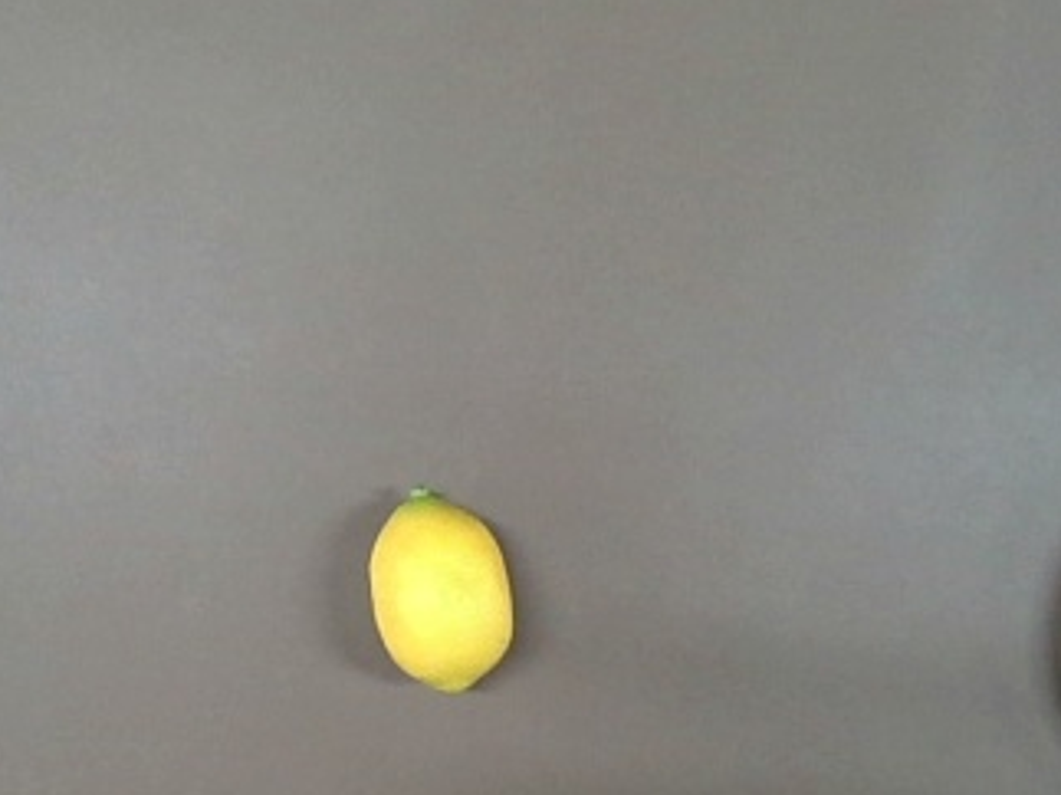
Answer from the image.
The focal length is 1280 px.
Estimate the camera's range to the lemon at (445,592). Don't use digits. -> fifty-six centimetres
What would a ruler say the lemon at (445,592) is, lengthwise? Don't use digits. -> nine centimetres
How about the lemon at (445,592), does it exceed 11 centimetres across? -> no
